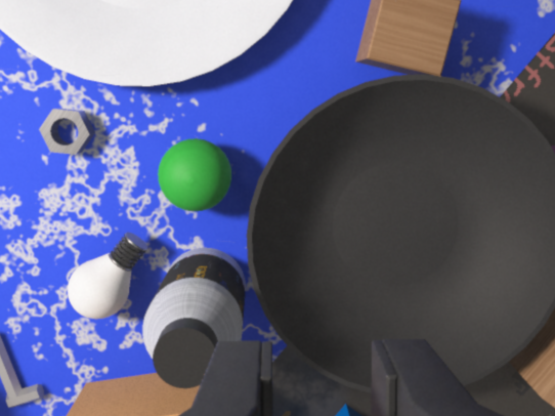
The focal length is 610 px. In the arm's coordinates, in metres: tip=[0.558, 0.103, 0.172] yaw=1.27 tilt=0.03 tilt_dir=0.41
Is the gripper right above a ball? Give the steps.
Ball: at (195, 174)
Where the gripper would land: (284, 201)
Error right in the picture ≈ -0.049 m
Error up in the picture ≈ 0.019 m
Picture right, in the arm's axes = (cos(yaw), sin(yaw)) = (cos(1.27), sin(1.27)) = (0.296, 0.955)
Picture up, in the arm's axes = (-sin(yaw), cos(yaw)) = (-0.955, 0.296)
Move = error right × picture right + error up × picture up = -0.049 × (0.296, 0.955) + 0.019 × (-0.955, 0.296) = (-0.033, -0.041) m
Goal = tip + move = (0.558, 0.103) + (-0.033, -0.041) = (0.525, 0.062) m
Length of the move = √((-0.033)² + (-0.041)²) = 0.053 m
Lined up (within 0.02 m)? 0.053 ≥ 0.02, so no
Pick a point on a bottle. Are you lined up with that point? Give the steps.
Bottle: at (194, 315)
Where the gripper would land: (284, 201)
Error right in the picture ≈ -0.047 m
Error up in the picture ≈ -0.044 m
Picture right, in the arm's axes = (cos(yaw), sin(yaw)) = (cos(1.27), sin(1.27)) = (0.296, 0.955)
Picture up, in the arm's axes = (-sin(yaw), cos(yaw)) = (-0.955, 0.296)
Move = error right × picture right + error up × picture up = -0.047 × (0.296, 0.955) + (-0.044) × (-0.955, 0.296) = (0.028, -0.058) m
Goal = tip + move = (0.558, 0.103) + (0.028, -0.058) = (0.586, 0.045) m
Length of the move = √(0.028² + (-0.058)²) = 0.064 m
Lined up (within 0.02 m)? 0.064 ≥ 0.02, so no
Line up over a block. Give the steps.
Block: at (408, 30)
Where the gripper would land: (284, 201)
Error right in the picture ≈ 0.067 m
Error up in the picture ≈ 0.096 m
Picture right, in the arm's axes = (cos(yaw), sin(yaw)) = (cos(1.27), sin(1.27)) = (0.296, 0.955)
Picture up, in the arm's axes = (-sin(yaw), cos(yaw)) = (-0.955, 0.296)
Move = error right × picture right + error up × picture up = 0.067 × (0.296, 0.955) + 0.096 × (-0.955, 0.296) = (-0.072, 0.092) m
Goal = tip + move = (0.558, 0.103) + (-0.072, 0.092) = (0.486, 0.195) m
Length of the move = √((-0.072)² + 0.092²) = 0.117 m
Lined up to begin with (within 0.02 m)? 0.117 ≥ 0.02, so no
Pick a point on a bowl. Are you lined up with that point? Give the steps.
Bowl: at (411, 227)
Where the gripper would land: (284, 201)
Error right in the picture ≈ 0.080 m
Error up in the picture ≈ -0.022 m
Picture right, in the arm's axes = (cos(yaw), sin(yaw)) = (cos(1.27), sin(1.27)) = (0.296, 0.955)
Picture up, in the arm's axes = (-sin(yaw), cos(yaw)) = (-0.955, 0.296)
Move = error right × picture right + error up × picture up = 0.080 × (0.296, 0.955) + (-0.022) × (-0.955, 0.296) = (0.045, 0.070) m
Goal = tip + move = (0.558, 0.103) + (0.045, 0.070) = (0.603, 0.173) m
Length of the move = √(0.045² + 0.070²) = 0.083 m
Lined up (within 0.02 m)? 0.083 ≥ 0.02, so no
